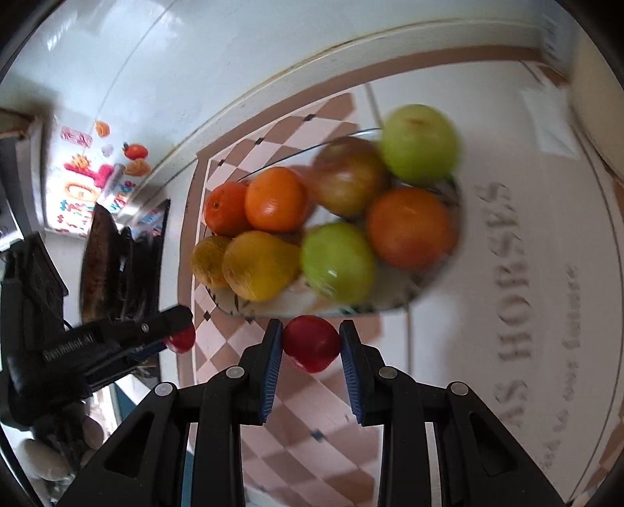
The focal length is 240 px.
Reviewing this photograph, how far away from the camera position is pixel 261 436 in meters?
0.227

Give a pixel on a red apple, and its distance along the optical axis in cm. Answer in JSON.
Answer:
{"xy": [310, 343], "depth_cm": 11.1}

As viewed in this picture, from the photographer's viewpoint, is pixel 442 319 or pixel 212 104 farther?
pixel 212 104

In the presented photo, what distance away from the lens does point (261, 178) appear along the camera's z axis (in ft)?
0.674

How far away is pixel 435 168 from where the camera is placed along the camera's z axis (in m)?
0.123

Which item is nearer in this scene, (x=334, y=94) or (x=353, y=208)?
(x=353, y=208)

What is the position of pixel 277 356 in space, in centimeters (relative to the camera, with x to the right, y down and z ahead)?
(-1.5, 4.2, 10.4)

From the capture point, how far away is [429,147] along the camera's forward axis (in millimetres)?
113

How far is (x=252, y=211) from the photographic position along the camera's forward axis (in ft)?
0.691

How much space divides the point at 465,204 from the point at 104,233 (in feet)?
1.746

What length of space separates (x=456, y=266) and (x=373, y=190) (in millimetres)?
88

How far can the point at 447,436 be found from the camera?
5.1 centimetres

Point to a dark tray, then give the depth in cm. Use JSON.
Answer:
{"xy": [117, 265], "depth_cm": 35.2}

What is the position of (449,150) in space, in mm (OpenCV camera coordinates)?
(82, -68, 114)

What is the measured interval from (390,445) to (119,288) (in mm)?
501

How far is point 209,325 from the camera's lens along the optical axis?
296 mm

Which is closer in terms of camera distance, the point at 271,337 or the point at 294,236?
the point at 271,337

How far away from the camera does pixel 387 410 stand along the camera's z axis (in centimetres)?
6.4
